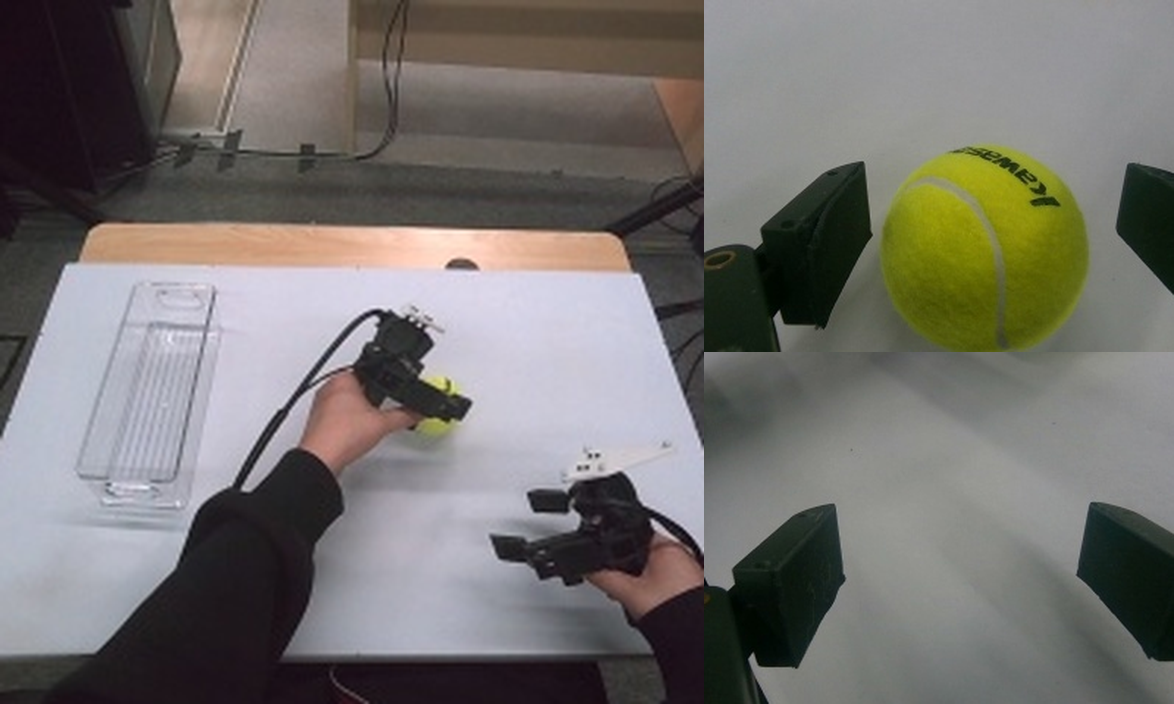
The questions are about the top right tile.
(1) Work out how far the ball at x=986, y=245 is from the camera's viewpoint.
Solution: 7.5 centimetres
(2) The spot at x=943, y=323 is it farther from camera than the spot at x=879, y=288?
Solution: No
(3) camera-to-spot at x=1071, y=28 minus camera-to-spot at x=1030, y=148?
Solution: 4.1 centimetres
(4) How far does the spot at x=1083, y=207 lie from the point of view of this shot?
Solution: 15.8 centimetres
(5) Tell me if the spot at x=989, y=265 is nearer to the camera than 4 centimetres.
Solution: No
(6) Need depth of the spot at x=750, y=203 from the camera.
Solution: 12.9 centimetres
